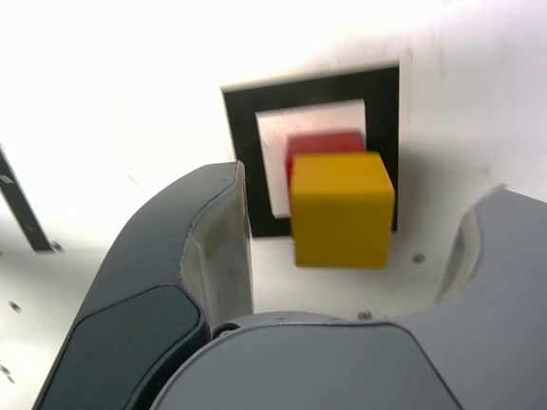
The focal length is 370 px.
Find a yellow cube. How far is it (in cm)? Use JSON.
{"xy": [343, 209], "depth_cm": 15.8}
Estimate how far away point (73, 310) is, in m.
0.340
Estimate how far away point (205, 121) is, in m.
0.228
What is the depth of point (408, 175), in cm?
22.2
